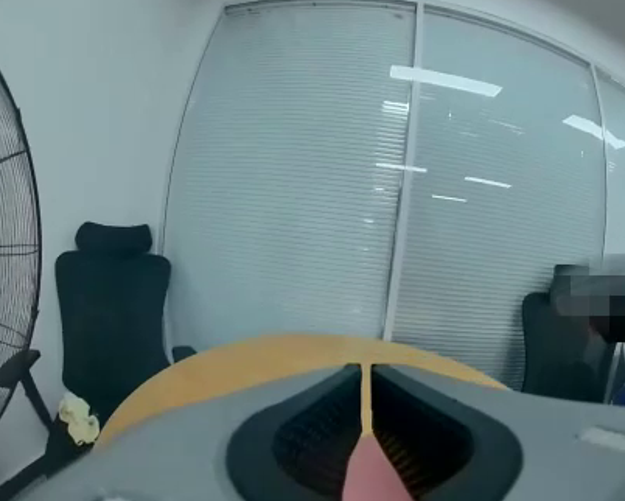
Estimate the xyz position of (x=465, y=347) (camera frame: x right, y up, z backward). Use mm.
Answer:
(636, -422, -816)

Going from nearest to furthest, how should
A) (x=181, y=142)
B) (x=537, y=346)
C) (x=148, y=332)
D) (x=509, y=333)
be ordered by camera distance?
(x=537, y=346)
(x=509, y=333)
(x=148, y=332)
(x=181, y=142)

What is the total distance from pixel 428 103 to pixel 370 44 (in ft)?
1.33

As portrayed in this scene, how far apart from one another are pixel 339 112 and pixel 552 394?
5.052 feet

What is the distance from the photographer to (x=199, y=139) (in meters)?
1.04

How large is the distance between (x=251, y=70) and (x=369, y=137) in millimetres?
678

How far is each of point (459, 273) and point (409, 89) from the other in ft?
2.65

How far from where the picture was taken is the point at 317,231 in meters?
0.94

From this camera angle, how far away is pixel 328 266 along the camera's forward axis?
935 millimetres

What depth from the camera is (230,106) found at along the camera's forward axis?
3.298 feet

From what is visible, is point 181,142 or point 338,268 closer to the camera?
point 338,268

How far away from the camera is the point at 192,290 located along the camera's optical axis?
1084 millimetres

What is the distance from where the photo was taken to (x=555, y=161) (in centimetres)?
67.1

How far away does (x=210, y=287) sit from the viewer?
1058 mm

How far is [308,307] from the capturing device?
0.96 meters

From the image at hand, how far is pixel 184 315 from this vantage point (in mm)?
1105

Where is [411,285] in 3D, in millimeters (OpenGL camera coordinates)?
(386, -140, -862)

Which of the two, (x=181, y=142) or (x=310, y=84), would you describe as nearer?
(x=310, y=84)

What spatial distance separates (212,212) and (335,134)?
24.72 inches

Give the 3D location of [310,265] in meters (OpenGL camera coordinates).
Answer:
(-0.010, -0.059, -0.951)

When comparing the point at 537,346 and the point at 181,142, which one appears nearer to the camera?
the point at 537,346

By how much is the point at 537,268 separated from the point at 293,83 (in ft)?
4.46

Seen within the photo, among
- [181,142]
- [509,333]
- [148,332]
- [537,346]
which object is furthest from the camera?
[181,142]
